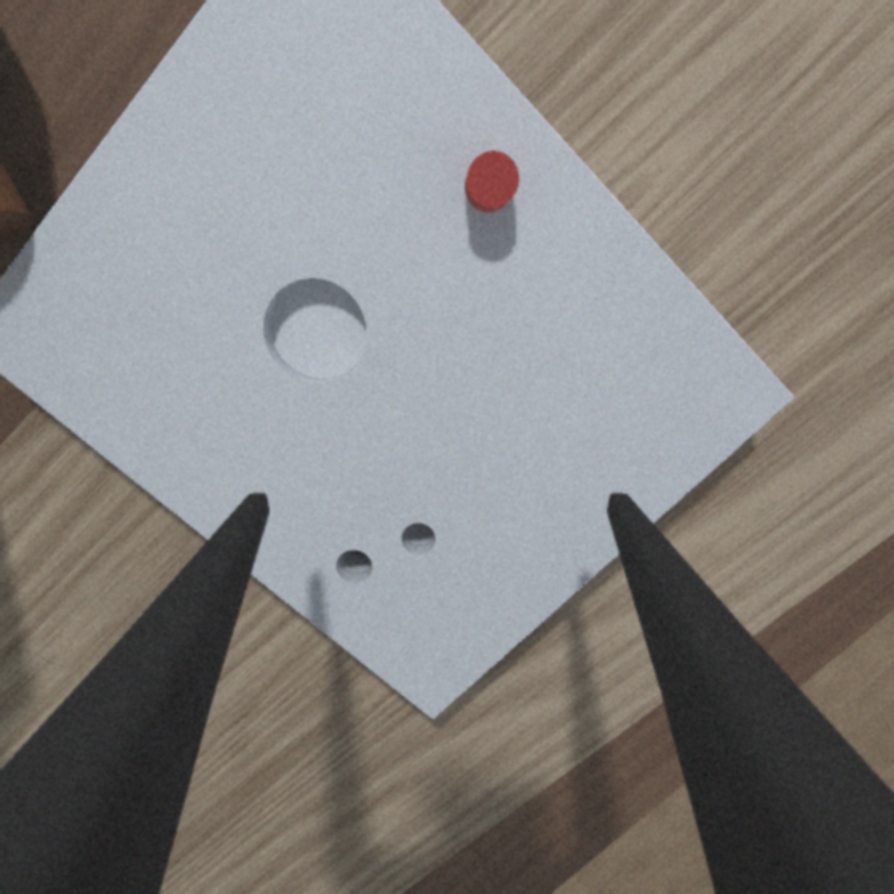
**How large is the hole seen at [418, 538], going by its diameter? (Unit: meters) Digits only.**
0.01

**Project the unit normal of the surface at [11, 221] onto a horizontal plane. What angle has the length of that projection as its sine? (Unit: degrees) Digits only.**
90

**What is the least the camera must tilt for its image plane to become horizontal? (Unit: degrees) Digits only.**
16

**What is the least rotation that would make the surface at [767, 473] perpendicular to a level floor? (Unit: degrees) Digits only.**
90

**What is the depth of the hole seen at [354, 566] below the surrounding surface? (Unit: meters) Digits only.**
0.02

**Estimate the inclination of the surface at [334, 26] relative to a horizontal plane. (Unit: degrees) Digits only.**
0

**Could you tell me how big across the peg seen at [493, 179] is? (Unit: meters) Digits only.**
0.01

